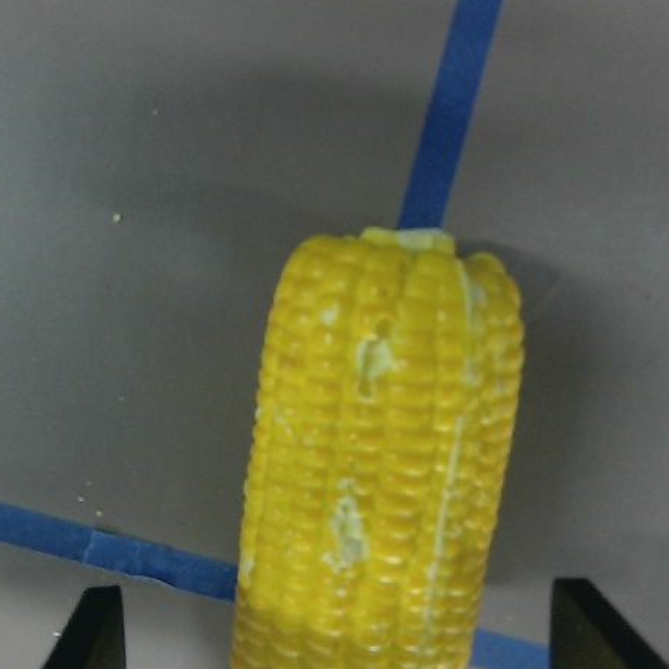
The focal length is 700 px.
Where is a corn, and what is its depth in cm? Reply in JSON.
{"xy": [388, 480], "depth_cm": 12.1}
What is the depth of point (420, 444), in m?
0.120
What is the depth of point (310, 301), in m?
0.126
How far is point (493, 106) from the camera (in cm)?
15.8
